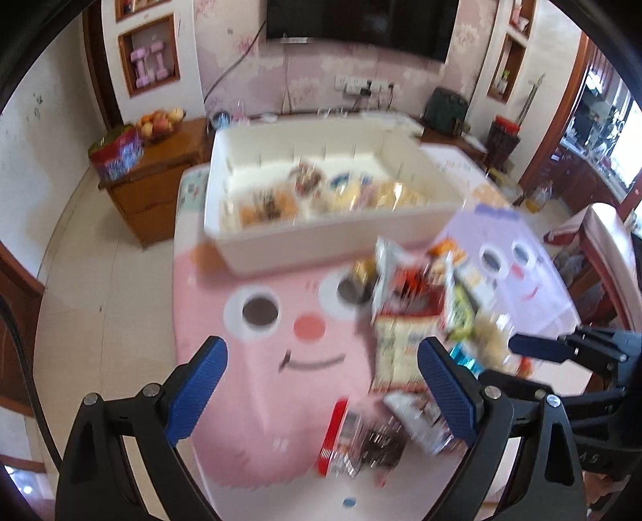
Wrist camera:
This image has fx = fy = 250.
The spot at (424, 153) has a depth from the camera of 0.33 m.
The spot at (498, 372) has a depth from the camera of 0.11 m.
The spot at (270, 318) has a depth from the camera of 0.27 m.
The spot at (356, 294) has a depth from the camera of 0.29 m.
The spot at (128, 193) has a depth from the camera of 0.79 m.
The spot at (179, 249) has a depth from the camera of 0.31 m.
